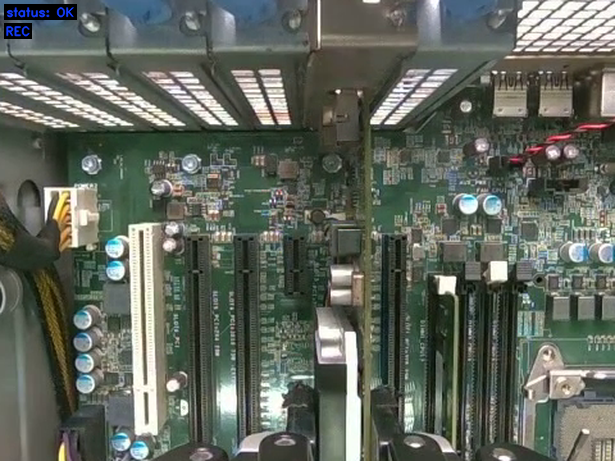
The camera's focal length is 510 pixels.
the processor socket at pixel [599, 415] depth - 21.5 cm.
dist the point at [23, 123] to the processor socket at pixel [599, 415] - 26.0 cm.
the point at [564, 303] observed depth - 21.0 cm.
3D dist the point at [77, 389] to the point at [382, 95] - 17.7 cm.
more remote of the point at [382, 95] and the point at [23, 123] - The point at [23, 123].
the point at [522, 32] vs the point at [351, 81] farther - The point at [522, 32].
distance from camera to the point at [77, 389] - 21.6 cm.
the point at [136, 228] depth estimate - 20.0 cm.
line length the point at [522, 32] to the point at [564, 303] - 11.6 cm.
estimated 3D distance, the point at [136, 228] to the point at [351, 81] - 11.2 cm.
